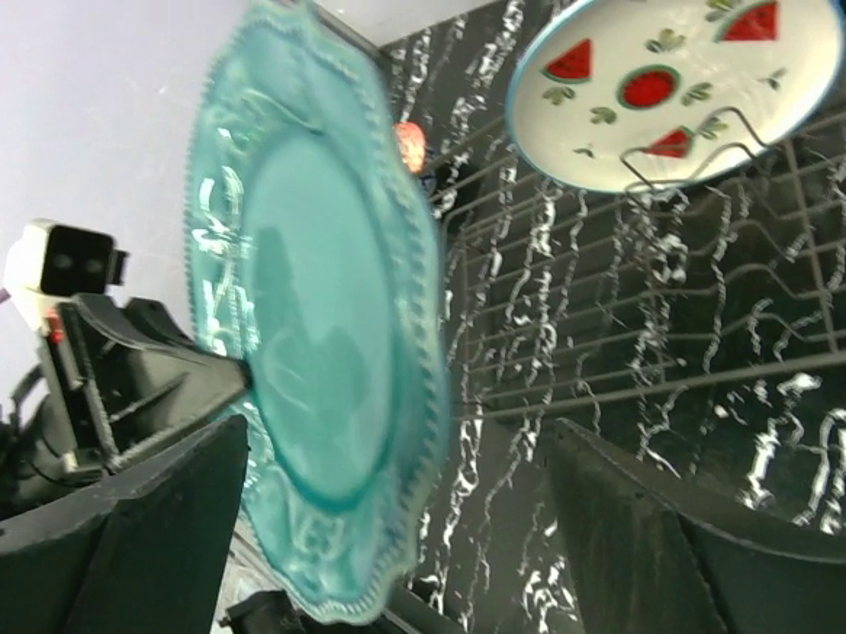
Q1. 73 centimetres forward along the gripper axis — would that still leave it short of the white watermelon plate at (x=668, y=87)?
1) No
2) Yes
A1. 1)

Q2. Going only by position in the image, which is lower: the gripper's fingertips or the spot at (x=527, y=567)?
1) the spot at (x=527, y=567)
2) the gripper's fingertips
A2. 1)

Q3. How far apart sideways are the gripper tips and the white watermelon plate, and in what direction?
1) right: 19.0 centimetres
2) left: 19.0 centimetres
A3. 1)

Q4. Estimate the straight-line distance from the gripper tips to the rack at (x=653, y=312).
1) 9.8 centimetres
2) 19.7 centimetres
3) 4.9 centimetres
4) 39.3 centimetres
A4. 4)

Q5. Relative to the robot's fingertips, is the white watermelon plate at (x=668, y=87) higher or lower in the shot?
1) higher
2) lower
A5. 1)

